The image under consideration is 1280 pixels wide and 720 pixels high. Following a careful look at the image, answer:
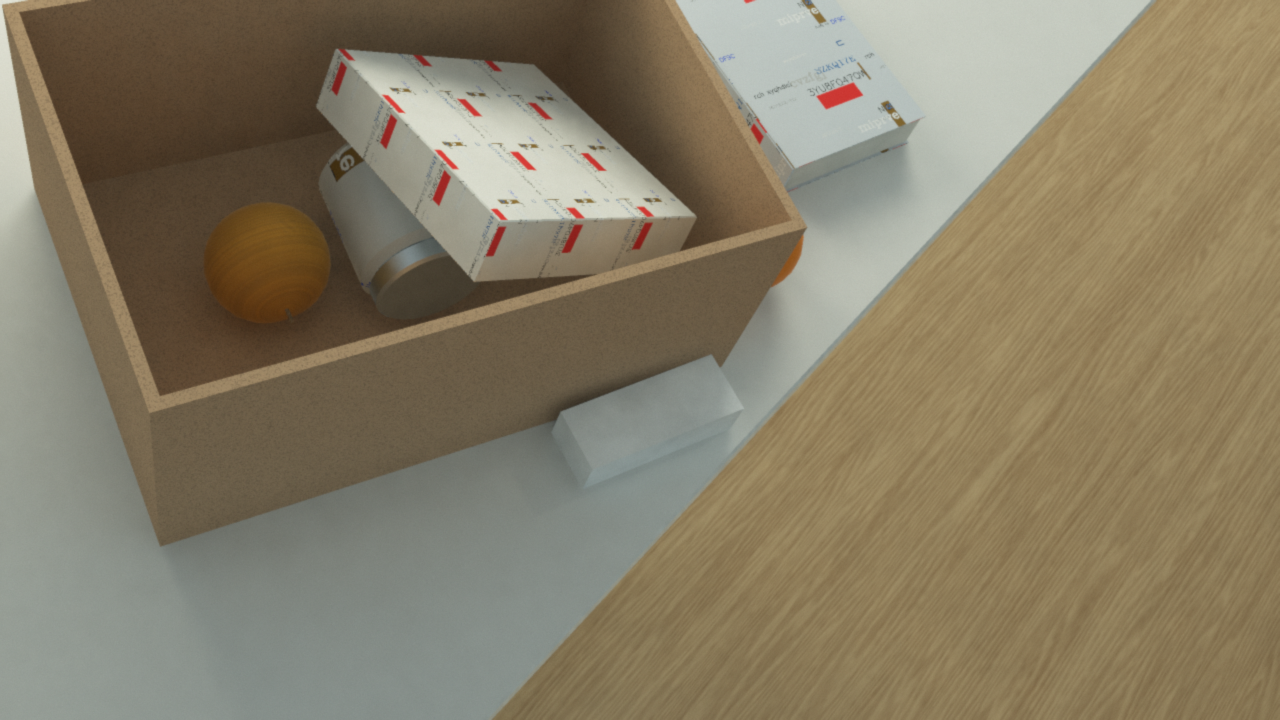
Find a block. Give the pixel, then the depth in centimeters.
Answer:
(646, 420), 92.1 centimeters

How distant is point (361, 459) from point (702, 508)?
911mm

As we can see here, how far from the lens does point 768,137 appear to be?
1.059 metres

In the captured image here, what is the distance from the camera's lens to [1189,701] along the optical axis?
1763 mm

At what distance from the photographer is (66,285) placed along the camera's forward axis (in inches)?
35.41

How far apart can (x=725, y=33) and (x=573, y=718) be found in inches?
31.33

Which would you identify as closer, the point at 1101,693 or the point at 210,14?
the point at 210,14

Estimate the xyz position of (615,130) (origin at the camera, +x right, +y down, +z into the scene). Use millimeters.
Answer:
(-17, -161, 1019)

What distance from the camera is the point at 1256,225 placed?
7.200 feet

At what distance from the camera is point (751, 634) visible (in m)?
1.662

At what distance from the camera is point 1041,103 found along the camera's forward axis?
1195 mm

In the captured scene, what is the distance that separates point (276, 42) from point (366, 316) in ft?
0.588

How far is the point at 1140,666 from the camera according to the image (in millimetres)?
1770

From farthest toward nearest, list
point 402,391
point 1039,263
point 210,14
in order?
1. point 1039,263
2. point 210,14
3. point 402,391

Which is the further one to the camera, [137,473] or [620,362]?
[620,362]

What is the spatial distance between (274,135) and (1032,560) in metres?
1.175

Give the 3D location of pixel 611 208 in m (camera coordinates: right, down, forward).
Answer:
(-0.017, -0.089, 0.853)

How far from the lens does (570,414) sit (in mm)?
910
